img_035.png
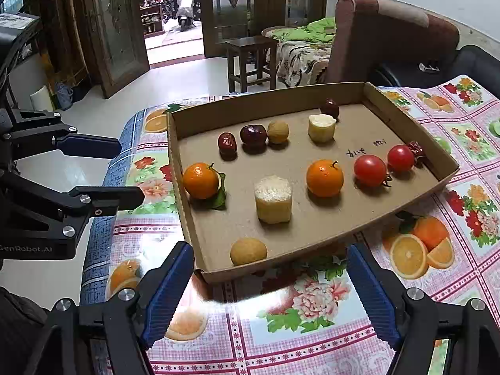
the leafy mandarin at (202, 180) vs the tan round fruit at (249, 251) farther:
the leafy mandarin
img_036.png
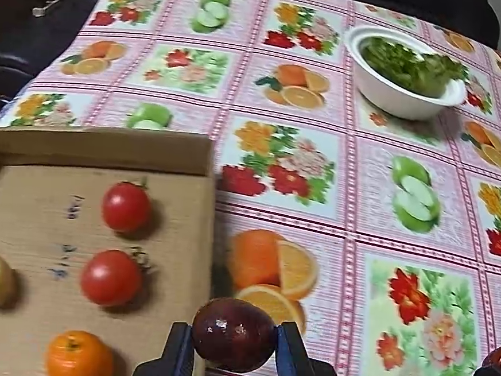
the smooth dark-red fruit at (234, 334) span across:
29 millimeters
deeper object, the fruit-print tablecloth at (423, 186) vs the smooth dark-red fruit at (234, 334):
the fruit-print tablecloth
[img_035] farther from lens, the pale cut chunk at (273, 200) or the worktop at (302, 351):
the pale cut chunk
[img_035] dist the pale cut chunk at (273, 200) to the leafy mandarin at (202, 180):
66 millimeters
